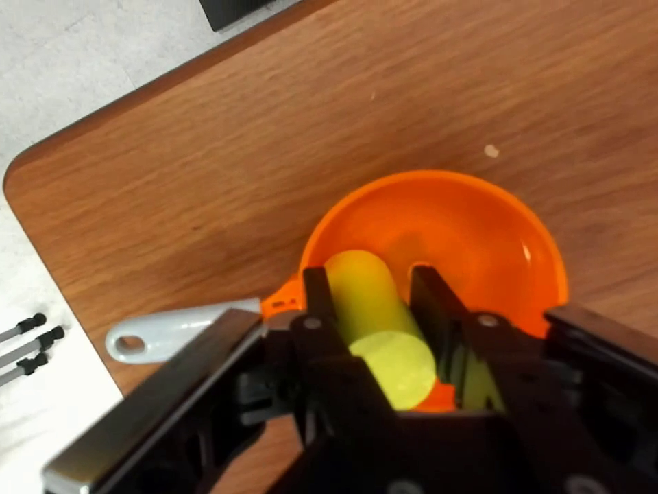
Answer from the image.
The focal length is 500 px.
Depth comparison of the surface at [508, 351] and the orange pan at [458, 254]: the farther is the orange pan at [458, 254].
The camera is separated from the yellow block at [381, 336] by 141 millimetres.
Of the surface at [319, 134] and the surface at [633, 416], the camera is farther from the surface at [319, 134].
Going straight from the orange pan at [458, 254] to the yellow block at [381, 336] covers 78 millimetres.
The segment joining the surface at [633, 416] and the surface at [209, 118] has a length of 170 millimetres.
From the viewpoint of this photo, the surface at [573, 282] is 218 millimetres away.
